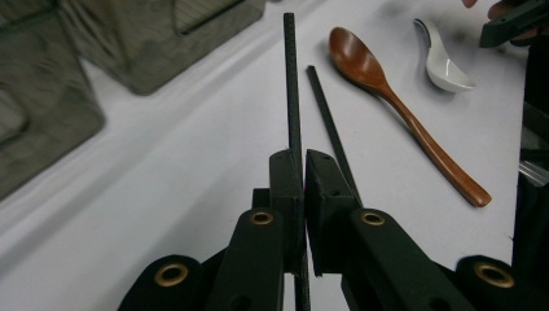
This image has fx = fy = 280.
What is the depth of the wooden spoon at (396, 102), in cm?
21.7
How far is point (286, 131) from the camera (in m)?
0.202
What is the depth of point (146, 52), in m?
0.166
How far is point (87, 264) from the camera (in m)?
0.134
